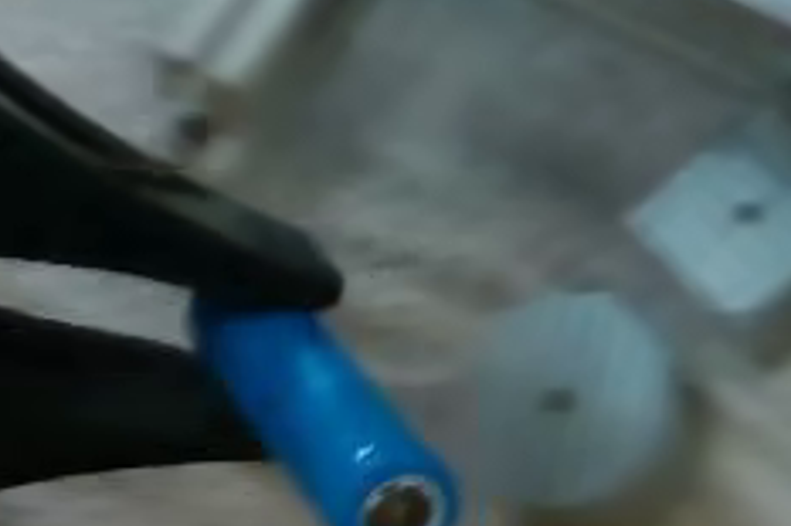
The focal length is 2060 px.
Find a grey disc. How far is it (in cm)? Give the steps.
Position in the image: (575, 415)
Edges: (481, 428), (698, 409)
Span in pixels = sqrt((698 - 481)^2 + (428 - 409)^2) = 218 px
True span: about 4.6 cm
Distance from the camera = focal length * true span / span in pixels = 2060 * 4.6 / 218 = 43.5 cm
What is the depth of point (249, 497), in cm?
47.7
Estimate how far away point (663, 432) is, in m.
0.425
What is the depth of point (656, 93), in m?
0.481
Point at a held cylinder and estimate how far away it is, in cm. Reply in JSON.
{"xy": [330, 436], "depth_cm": 29.4}
